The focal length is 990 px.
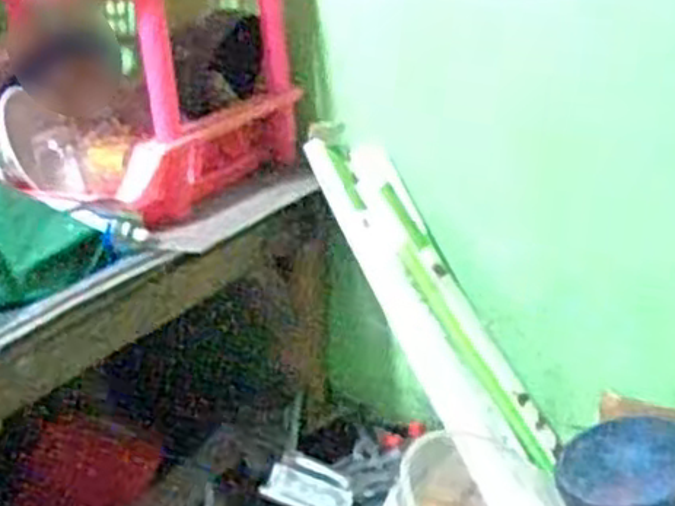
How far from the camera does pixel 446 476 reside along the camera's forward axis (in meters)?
1.18

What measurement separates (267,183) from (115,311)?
26.4 cm

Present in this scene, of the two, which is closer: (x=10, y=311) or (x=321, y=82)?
(x=10, y=311)

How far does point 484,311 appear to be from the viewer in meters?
1.19

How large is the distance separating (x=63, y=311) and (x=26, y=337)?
47 mm

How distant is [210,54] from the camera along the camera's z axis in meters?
1.11

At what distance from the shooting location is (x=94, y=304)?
0.93 meters

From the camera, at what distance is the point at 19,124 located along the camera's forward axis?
3.541ft

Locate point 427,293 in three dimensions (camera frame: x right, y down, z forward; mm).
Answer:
(101, 46, 1148)

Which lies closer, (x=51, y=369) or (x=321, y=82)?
(x=51, y=369)

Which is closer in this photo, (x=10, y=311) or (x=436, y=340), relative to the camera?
(x=10, y=311)

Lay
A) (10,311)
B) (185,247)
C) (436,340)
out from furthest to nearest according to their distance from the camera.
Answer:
(436,340) → (185,247) → (10,311)

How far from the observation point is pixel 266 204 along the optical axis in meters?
1.11

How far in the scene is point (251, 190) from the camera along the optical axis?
1107 mm

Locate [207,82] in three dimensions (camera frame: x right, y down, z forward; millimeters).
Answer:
(-147, -192, 1112)

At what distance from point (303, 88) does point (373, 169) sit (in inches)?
5.29

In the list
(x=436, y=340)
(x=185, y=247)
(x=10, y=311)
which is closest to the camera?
(x=10, y=311)

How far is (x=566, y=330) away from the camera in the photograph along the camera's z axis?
1.17 m

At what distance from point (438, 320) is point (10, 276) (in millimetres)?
492

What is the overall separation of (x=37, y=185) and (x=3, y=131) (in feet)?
0.24

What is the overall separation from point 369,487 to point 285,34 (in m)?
0.54

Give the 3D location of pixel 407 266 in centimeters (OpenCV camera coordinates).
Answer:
(7.7, 1.5, 113.8)

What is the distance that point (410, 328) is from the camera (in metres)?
1.14
